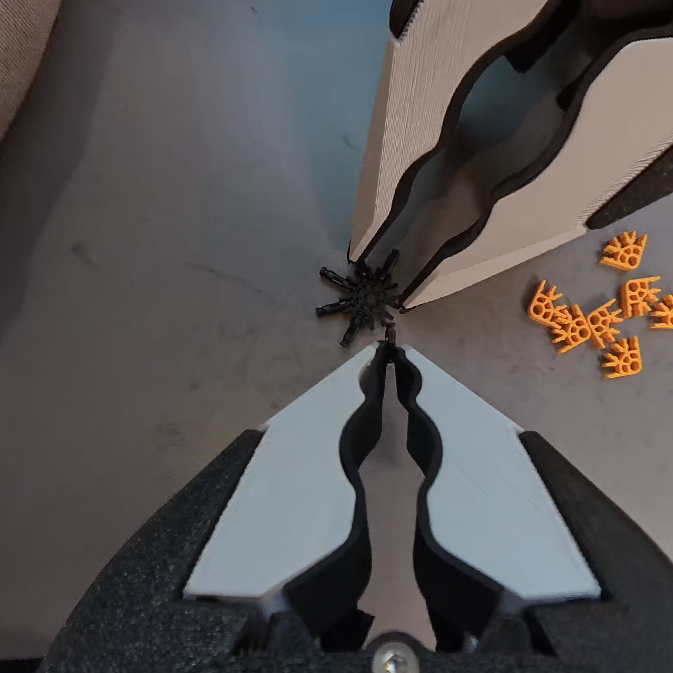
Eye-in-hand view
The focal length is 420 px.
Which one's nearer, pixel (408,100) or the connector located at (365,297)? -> Looks like pixel (408,100).
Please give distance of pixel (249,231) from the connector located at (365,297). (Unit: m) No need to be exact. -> That's roughly 0.05 m.
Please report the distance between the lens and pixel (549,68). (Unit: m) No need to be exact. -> I'd say 0.17 m.
